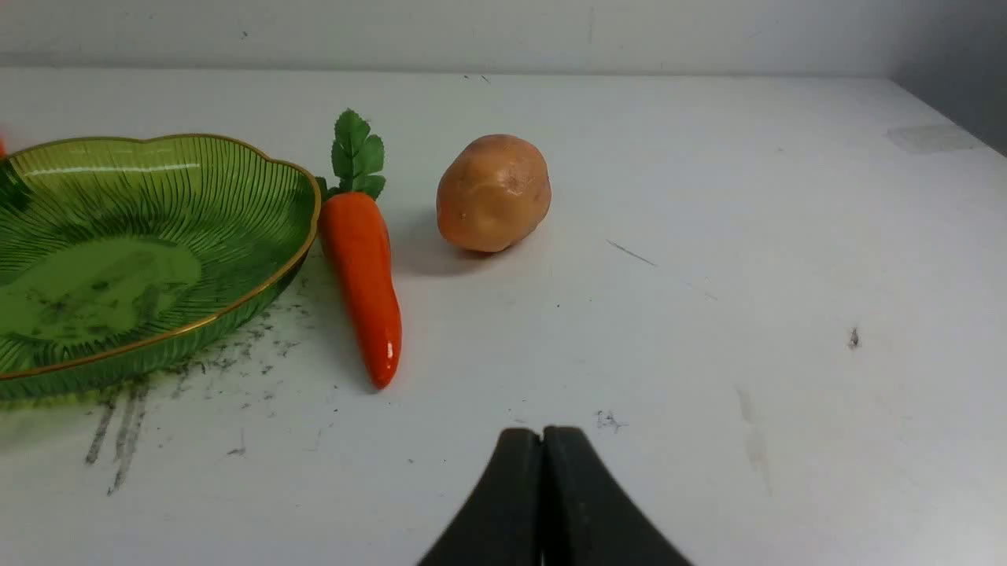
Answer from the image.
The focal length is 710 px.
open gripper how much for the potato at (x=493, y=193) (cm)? approx. 8.2cm
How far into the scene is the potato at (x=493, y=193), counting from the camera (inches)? approx. 16.1in
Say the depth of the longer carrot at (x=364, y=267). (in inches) approx. 15.0in
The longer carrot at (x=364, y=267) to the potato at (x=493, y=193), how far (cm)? approx. 8.6cm
